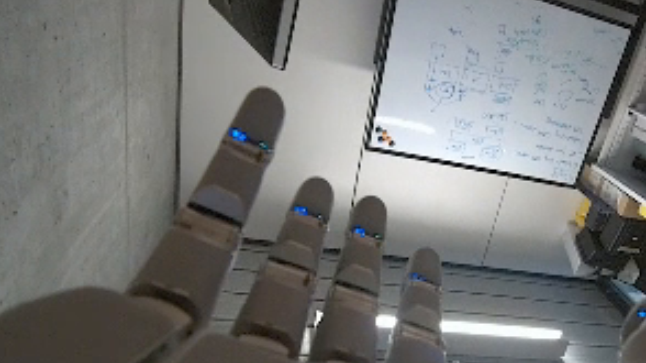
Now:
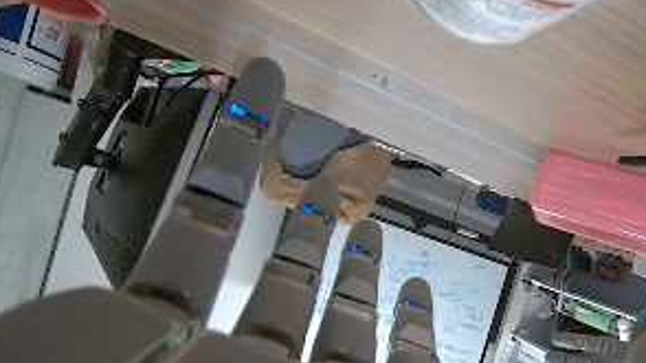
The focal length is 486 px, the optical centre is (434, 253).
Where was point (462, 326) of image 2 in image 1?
[574, 101]
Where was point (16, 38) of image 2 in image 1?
out of view
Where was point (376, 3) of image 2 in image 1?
out of view
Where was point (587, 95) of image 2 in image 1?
out of view
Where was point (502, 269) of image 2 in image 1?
[623, 33]
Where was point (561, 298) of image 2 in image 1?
out of view
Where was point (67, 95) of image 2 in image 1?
out of view
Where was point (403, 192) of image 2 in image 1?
out of view
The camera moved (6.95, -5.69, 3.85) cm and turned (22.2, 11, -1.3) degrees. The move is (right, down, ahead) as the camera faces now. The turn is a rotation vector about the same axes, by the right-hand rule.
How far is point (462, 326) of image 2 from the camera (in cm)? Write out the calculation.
Match in image 1: (574, 101)
Lens distortion: small, but non-square pixels can throw off triangulation
Depth by eye ≈ 258.7 cm
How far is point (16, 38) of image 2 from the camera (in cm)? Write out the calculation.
Match in image 1: out of view, so can't triangulate
Depth by eye ≈ 79.5 cm
